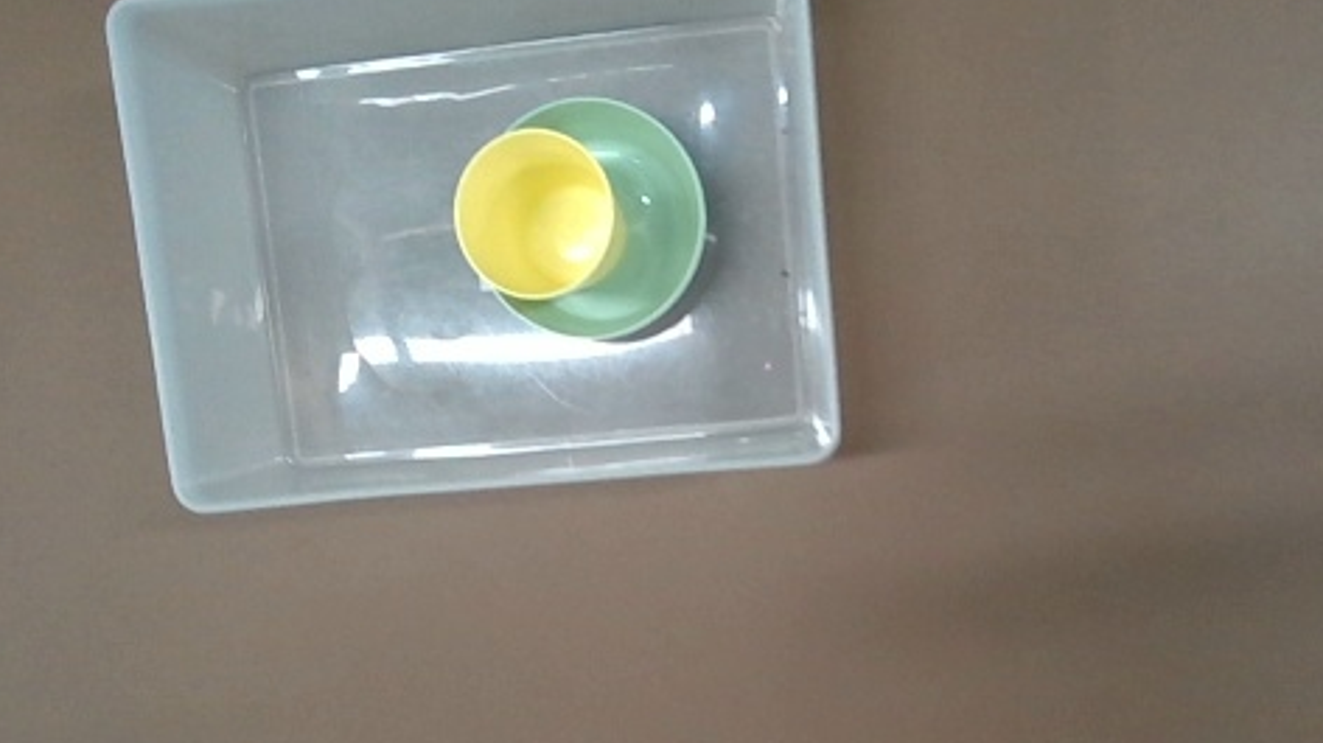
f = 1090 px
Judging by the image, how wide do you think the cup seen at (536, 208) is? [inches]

3 inches

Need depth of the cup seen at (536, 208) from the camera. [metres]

0.52 metres

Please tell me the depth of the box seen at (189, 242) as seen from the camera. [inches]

21 inches

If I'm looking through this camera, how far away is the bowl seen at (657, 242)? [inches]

21 inches

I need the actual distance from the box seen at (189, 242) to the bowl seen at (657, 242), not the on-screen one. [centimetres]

24 centimetres

